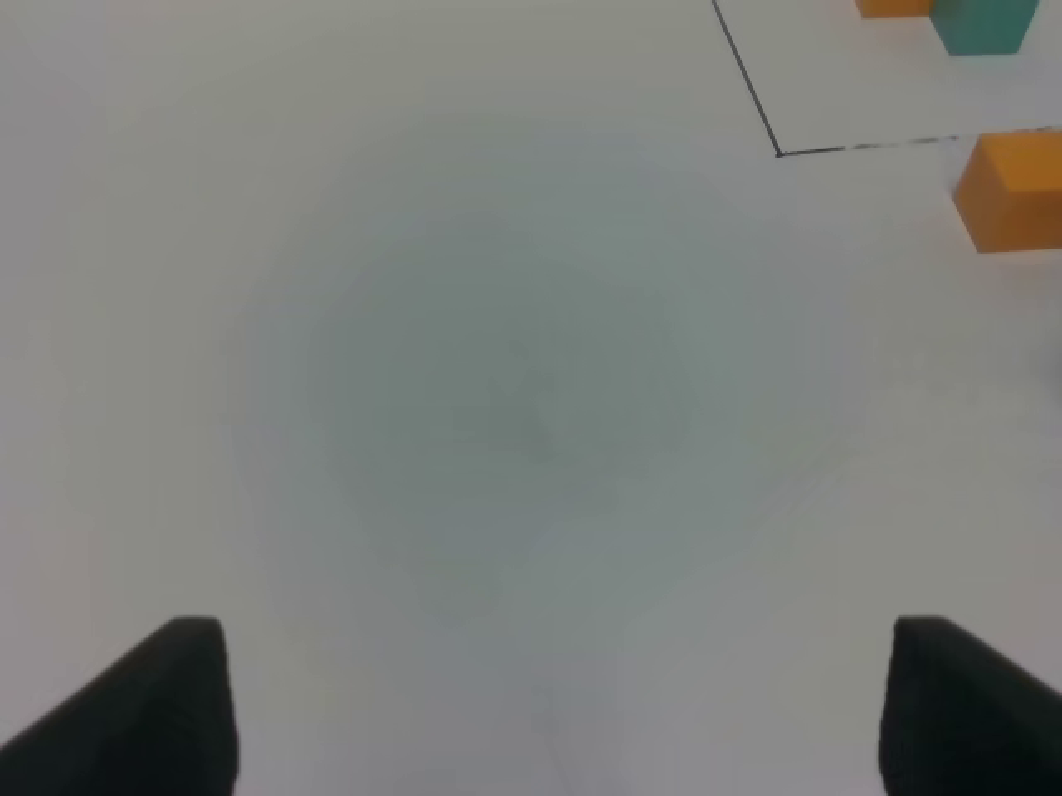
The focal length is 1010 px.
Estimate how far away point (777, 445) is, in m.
0.421
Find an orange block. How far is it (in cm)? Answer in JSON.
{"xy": [1008, 198], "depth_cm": 46.3}
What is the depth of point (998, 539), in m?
0.395
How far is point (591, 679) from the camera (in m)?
0.361
